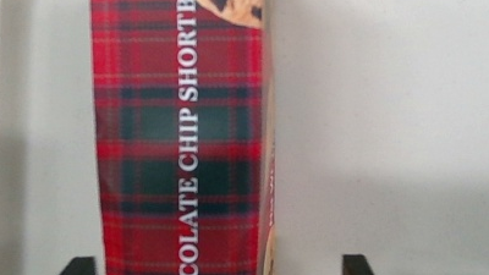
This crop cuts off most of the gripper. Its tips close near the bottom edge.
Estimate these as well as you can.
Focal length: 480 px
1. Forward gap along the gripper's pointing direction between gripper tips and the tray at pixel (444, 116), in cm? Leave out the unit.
3.4
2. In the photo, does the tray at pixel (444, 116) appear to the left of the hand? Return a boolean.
false
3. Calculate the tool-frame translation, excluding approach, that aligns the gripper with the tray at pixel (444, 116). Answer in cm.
9.0 right, 4.5 up
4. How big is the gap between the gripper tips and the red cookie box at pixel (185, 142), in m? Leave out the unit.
0.073
